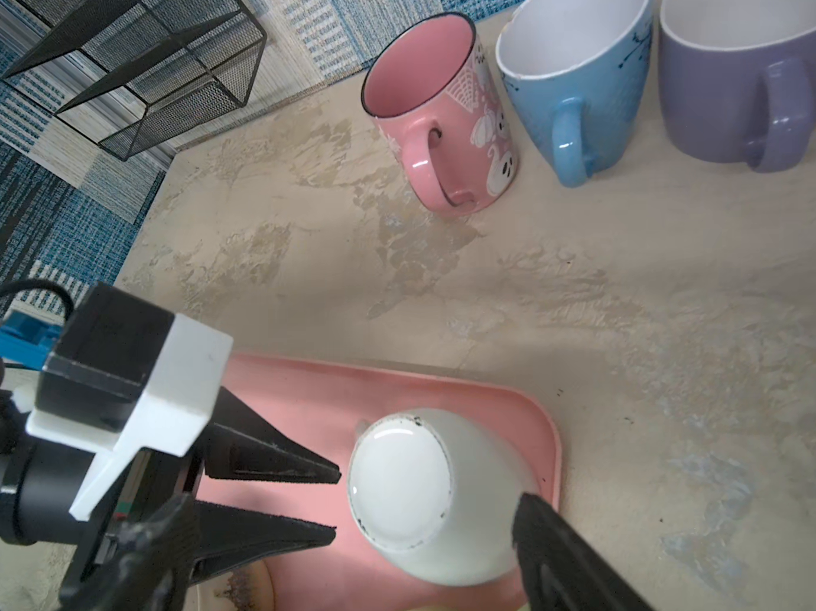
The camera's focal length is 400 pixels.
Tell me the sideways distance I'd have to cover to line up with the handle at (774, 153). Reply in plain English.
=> Centering the tool tip on the handle at (774, 153) calls for a sideways translation of 20.4 centimetres to the right.
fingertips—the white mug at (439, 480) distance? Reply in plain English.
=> From the end effector fingertips to the white mug at (439, 480) it is 8.2 centimetres.
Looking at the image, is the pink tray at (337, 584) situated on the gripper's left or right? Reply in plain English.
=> The side of the gripper that the pink tray at (337, 584) is on is the left.
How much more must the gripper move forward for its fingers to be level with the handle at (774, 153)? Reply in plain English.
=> In the pointing direction, the distance still to close between the jaws and the handle at (774, 153) is 13.7 centimetres.
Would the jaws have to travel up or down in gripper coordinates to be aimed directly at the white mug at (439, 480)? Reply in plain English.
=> To aim directly at the white mug at (439, 480), the end effector must shift, in its own frame, down.
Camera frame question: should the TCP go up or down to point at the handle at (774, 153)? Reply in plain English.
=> In the camera picture, the jaws need to travel toward the handle at (774, 153) by going up.
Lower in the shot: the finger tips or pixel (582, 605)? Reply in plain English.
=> Pixel (582, 605) is lower in the shot.
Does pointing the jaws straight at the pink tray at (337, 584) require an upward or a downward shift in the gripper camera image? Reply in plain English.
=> Seen from the hand camera, aiming at the pink tray at (337, 584) calls for a shift down.
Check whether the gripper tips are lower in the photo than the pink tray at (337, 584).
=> No.
